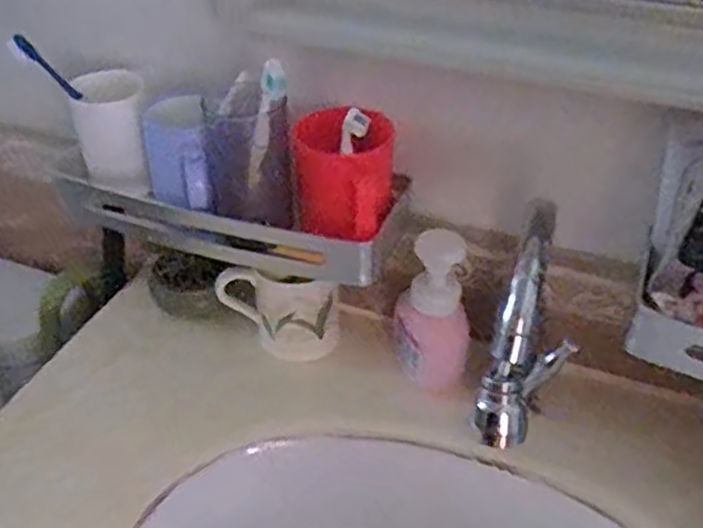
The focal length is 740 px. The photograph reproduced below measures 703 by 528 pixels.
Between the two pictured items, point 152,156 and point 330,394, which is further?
point 330,394

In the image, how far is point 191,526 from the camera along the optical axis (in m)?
0.67

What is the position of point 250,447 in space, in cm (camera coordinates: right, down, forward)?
(-9.2, 16.8, 67.5)

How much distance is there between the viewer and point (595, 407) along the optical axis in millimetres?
660

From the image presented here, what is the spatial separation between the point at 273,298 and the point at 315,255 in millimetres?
96

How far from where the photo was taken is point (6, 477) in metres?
0.63

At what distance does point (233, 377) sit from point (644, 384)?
1.240 ft

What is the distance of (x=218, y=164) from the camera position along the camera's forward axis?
0.59 m

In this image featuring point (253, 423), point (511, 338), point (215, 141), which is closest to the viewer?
point (511, 338)

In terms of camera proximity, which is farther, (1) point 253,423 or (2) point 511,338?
(1) point 253,423

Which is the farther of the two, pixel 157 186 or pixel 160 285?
pixel 160 285

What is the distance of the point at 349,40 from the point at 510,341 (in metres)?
0.30

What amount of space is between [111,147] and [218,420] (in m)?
0.29

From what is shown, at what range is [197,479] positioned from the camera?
2.181 feet

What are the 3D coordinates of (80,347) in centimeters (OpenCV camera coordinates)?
(-26.5, 8.1, 72.0)

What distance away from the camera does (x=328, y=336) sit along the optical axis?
72.7 cm

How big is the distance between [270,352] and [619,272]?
1.091 ft

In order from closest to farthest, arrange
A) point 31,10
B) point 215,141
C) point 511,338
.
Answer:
point 511,338 → point 215,141 → point 31,10

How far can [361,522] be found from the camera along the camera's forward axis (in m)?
0.69

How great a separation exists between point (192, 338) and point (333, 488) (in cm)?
19.9

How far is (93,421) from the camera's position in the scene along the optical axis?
0.68 metres

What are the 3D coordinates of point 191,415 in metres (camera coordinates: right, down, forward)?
(-0.150, 0.142, 0.687)

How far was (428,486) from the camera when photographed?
27.31 inches
